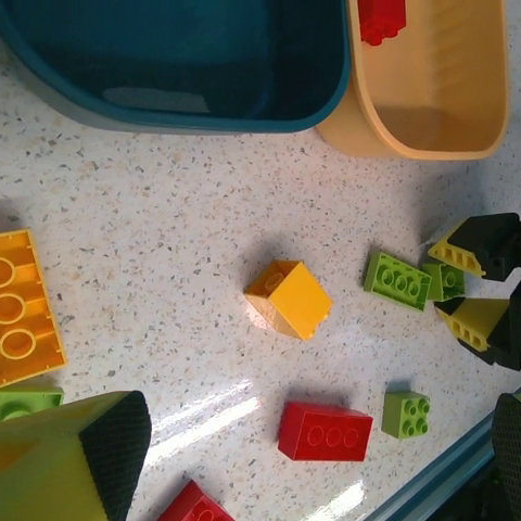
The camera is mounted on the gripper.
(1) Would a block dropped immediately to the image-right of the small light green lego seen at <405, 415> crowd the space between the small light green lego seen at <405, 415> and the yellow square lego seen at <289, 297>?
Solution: no
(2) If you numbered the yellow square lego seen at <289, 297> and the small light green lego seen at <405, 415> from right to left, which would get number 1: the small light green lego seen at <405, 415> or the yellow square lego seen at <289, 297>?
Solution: the small light green lego
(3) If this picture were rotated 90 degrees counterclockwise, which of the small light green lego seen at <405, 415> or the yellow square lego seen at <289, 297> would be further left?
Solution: the yellow square lego
